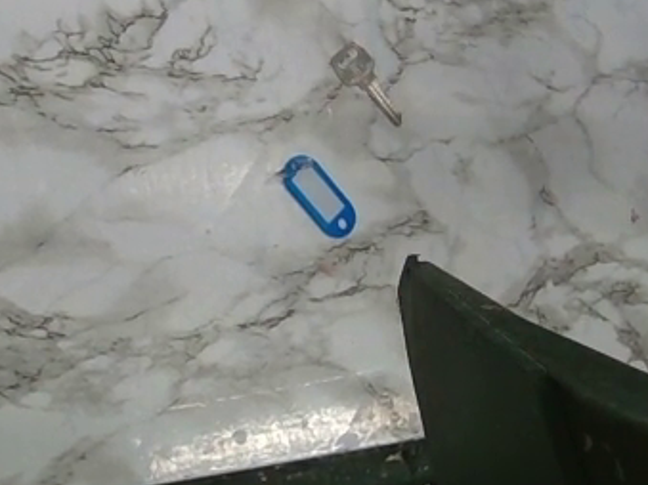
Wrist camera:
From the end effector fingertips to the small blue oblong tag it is 0.244 m.
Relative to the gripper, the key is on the right.
